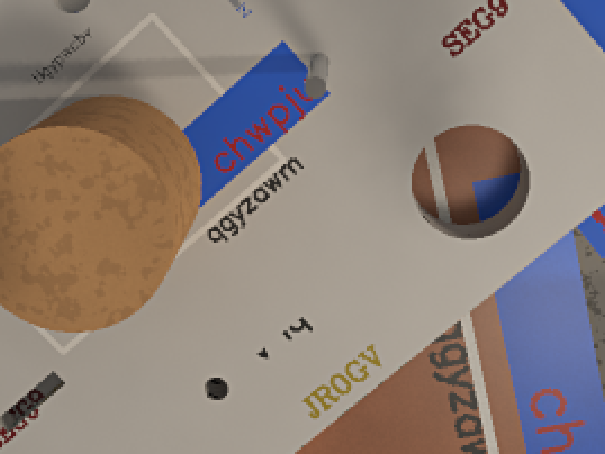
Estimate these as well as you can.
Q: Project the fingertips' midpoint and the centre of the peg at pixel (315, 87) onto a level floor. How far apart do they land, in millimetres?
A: 63
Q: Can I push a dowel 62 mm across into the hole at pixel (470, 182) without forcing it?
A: Nope
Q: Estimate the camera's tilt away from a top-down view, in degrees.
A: 16
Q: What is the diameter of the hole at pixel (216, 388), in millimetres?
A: 6
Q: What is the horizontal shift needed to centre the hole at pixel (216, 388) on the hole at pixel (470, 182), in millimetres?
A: 83
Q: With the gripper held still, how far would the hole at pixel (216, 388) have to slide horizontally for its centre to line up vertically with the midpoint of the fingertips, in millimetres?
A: 41
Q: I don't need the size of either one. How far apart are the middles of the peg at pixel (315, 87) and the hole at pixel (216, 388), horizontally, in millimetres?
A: 88
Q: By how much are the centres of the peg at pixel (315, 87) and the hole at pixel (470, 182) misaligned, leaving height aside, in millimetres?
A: 47
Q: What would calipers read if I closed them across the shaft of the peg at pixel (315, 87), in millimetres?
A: 4
